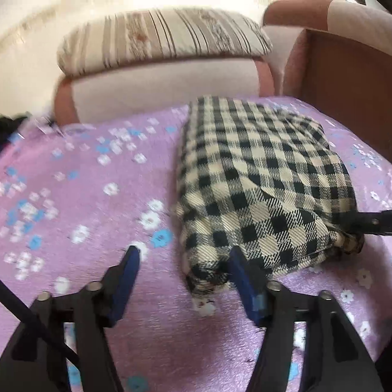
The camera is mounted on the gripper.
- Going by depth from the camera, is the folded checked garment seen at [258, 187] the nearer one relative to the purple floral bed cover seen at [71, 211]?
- yes
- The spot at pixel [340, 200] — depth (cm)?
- Its depth is about 15.1 centimetres.
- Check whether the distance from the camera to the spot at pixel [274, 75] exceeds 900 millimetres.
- no
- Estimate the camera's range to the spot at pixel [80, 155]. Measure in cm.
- Roughly 32.9 centimetres.
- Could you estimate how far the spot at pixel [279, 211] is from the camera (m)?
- Its depth is about 0.141 metres.
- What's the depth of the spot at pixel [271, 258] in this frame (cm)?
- Maybe 13.0 centimetres.
